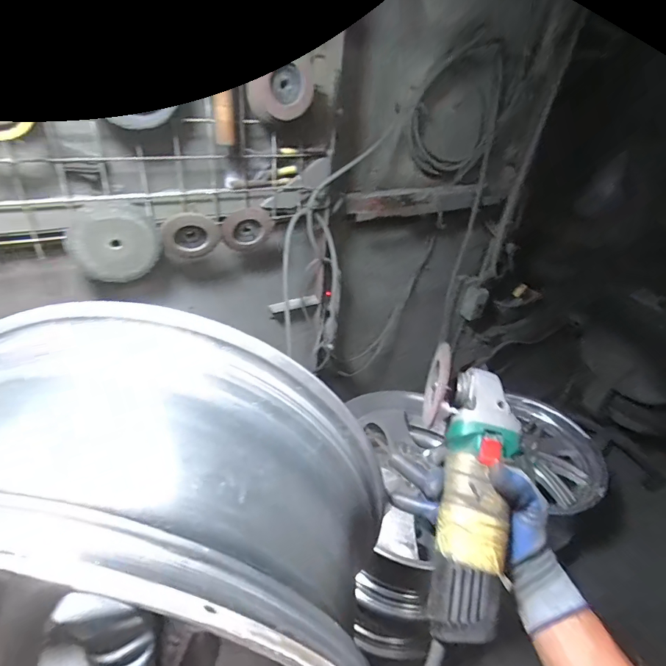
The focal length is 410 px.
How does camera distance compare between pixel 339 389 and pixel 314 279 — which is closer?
pixel 314 279

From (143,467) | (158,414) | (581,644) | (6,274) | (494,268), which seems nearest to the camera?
(143,467)

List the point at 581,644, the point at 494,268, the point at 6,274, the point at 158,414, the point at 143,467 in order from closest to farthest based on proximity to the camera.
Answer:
1. the point at 143,467
2. the point at 158,414
3. the point at 581,644
4. the point at 6,274
5. the point at 494,268

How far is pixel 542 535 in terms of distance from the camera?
385mm

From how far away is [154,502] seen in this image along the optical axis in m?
0.26

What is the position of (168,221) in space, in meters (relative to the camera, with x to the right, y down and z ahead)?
(-0.255, -0.173, 0.636)

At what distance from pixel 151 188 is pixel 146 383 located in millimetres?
411

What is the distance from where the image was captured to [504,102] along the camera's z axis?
92.8 cm

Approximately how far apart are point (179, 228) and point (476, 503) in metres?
0.56

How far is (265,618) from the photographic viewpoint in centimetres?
22.1

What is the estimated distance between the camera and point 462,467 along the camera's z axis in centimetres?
40.8

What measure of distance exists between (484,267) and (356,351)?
42.4 cm

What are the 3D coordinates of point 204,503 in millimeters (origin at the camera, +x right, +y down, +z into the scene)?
(-85, 113, 271)

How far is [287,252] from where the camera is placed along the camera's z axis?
2.476 ft

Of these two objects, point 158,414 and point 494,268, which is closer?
point 158,414

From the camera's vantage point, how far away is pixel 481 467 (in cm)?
39.6

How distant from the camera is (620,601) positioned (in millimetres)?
1369

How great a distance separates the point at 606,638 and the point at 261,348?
1.277 ft

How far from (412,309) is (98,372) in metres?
0.93

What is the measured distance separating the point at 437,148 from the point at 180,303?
64.8 centimetres

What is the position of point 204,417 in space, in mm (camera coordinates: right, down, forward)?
(-101, 67, 324)

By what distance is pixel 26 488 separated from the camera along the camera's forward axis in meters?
0.25

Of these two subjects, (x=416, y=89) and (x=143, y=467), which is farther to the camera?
(x=416, y=89)
